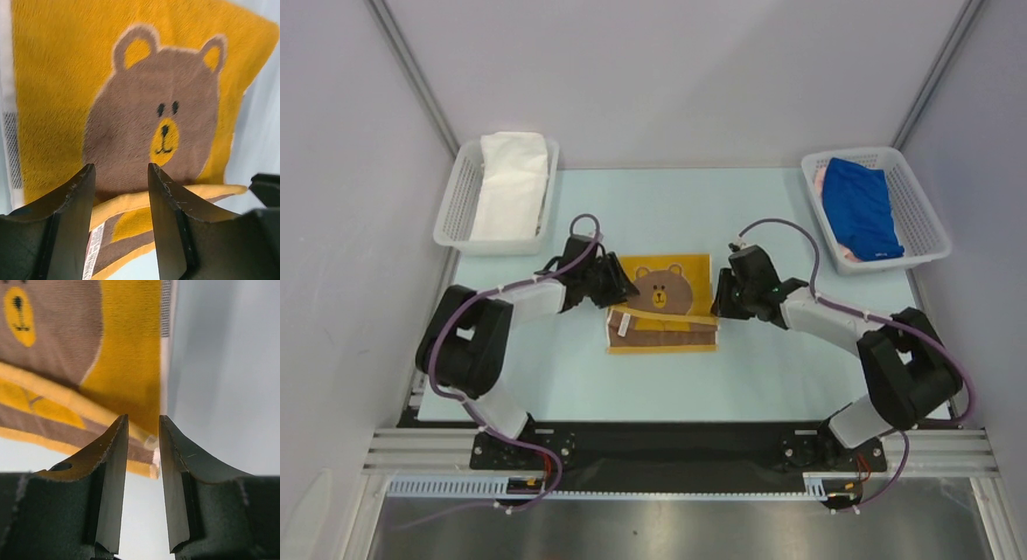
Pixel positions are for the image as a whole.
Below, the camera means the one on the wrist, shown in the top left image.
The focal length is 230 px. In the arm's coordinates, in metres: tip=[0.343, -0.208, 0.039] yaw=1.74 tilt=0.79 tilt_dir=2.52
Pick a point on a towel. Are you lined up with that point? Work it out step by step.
Towel: pixel (133, 105)
Going straight down, the gripper lands at: (99, 153)
Error right in the image ~ 0.030 m
Error up in the image ~ 0.031 m
Image right, in the arm's axes = (cos(yaw), sin(yaw)) = (cos(1.74), sin(1.74)) = (-0.168, 0.986)
Image up, in the arm's axes = (-sin(yaw), cos(yaw)) = (-0.986, -0.168)
Move = error right * image right + error up * image up = 0.030 * (-0.168, 0.986) + 0.031 * (-0.986, -0.168) = (-0.036, 0.024) m
Target = tip + move = (0.343, -0.208) + (-0.036, 0.024) = (0.307, -0.184) m
Distance to move = sqrt((-0.036)**2 + 0.024**2) = 0.043 m
Lined up (within 0.02 m)? 0.043 >= 0.02, so no
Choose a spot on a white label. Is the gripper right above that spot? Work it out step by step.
White label: pixel (94, 244)
Going straight down, the gripper lands at: (99, 153)
Error right in the image ~ -0.012 m
Error up in the image ~ -0.071 m
Image right, in the arm's axes = (cos(yaw), sin(yaw)) = (cos(1.74), sin(1.74)) = (-0.168, 0.986)
Image up, in the arm's axes = (-sin(yaw), cos(yaw)) = (-0.986, -0.168)
Move = error right * image right + error up * image up = -0.012 * (-0.168, 0.986) + (-0.071) * (-0.986, -0.168) = (0.072, 0.000) m
Target = tip + move = (0.343, -0.208) + (0.072, 0.000) = (0.415, -0.208) m
Distance to move = sqrt(0.072**2 + 0.000**2) = 0.072 m
Lined up (within 0.02 m)? 0.072 >= 0.02, so no
